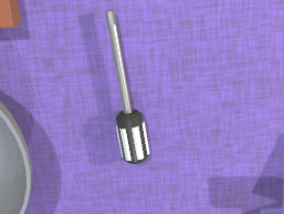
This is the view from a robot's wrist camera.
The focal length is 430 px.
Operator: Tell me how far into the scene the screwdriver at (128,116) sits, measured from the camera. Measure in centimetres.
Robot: 35.3
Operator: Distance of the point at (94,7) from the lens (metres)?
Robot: 0.347
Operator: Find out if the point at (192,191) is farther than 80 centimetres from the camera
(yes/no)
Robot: No
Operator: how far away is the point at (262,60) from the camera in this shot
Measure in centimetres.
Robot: 36.4
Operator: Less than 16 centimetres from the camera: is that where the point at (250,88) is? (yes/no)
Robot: No
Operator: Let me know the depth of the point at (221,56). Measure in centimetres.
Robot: 36.2
